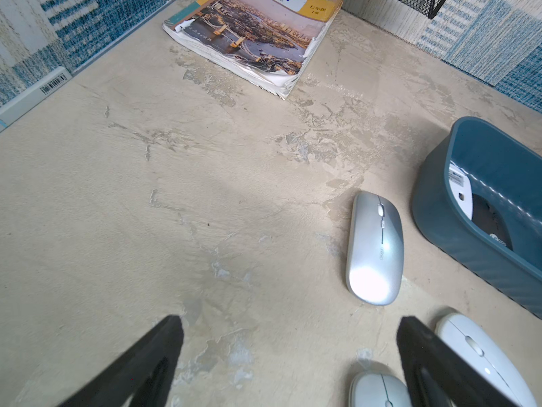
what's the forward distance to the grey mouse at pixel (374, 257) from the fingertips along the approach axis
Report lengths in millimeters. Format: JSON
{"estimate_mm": 100}
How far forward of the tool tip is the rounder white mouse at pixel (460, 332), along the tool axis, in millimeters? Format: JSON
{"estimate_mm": 73}
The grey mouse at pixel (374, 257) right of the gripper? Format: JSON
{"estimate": true}
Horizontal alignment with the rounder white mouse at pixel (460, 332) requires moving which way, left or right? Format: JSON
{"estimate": "right"}
